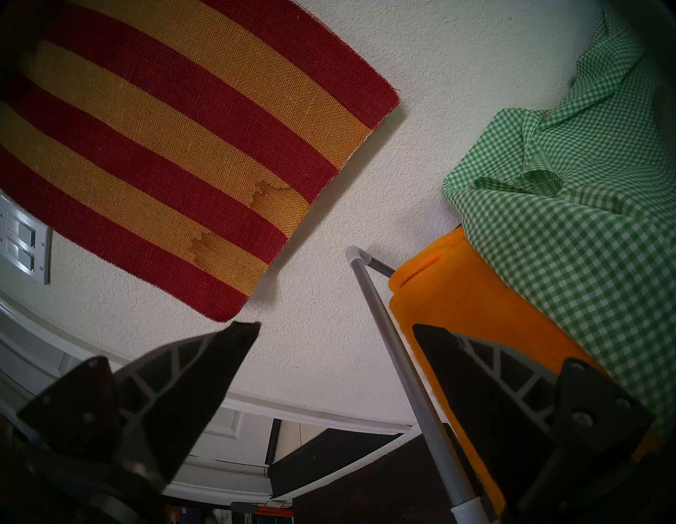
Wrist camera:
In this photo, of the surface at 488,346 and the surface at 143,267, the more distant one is the surface at 143,267.
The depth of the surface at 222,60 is 203 millimeters.
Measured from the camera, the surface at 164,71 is 195 millimeters away.
